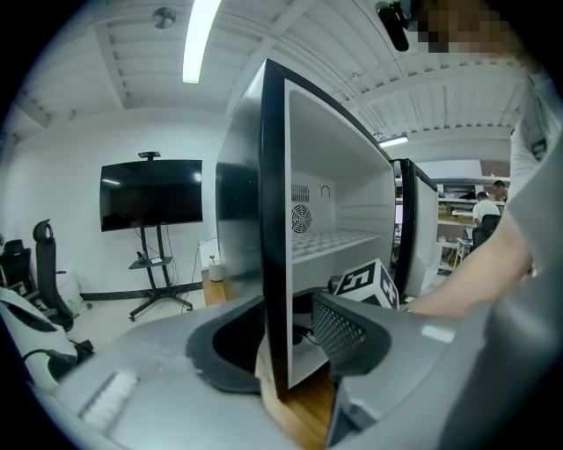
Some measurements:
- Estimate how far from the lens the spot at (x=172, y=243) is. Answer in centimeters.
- 141.1 cm
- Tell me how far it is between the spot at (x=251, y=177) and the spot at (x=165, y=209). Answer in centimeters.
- 161.0 cm
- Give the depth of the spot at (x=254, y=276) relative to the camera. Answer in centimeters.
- 12.3 cm
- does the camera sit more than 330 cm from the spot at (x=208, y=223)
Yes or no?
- no
